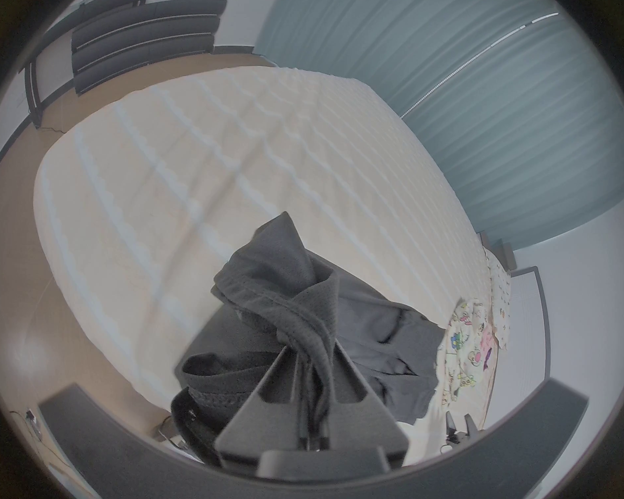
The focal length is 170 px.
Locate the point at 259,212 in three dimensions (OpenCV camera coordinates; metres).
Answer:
(-0.066, -0.047, 0.208)

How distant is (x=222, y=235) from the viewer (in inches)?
6.96

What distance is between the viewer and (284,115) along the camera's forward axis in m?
0.292

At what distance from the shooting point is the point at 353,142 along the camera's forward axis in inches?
15.20

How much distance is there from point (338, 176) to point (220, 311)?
0.290 m

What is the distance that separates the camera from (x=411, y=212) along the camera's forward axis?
427 mm

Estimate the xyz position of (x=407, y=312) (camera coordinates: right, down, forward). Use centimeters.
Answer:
(13.1, 8.7, 21.0)

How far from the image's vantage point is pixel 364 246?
28.7 centimetres

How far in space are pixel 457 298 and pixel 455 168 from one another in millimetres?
1255

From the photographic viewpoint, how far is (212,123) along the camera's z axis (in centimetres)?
20.6

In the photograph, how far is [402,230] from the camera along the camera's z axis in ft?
1.216

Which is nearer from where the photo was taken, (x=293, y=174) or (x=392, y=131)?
(x=293, y=174)

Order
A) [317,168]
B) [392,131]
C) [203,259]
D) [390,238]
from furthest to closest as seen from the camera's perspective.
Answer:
1. [392,131]
2. [390,238]
3. [317,168]
4. [203,259]

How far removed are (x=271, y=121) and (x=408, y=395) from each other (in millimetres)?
490

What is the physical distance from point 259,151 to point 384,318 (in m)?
0.294

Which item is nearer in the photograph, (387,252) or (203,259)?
(203,259)

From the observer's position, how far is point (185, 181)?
6.64 inches

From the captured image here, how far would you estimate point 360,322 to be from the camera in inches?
6.90

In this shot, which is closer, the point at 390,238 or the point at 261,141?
the point at 261,141

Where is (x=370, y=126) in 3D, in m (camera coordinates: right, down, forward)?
(0.200, -0.423, 0.495)

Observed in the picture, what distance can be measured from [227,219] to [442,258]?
589 millimetres

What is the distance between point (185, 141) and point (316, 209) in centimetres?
21.7

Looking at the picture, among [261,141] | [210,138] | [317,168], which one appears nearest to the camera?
[210,138]
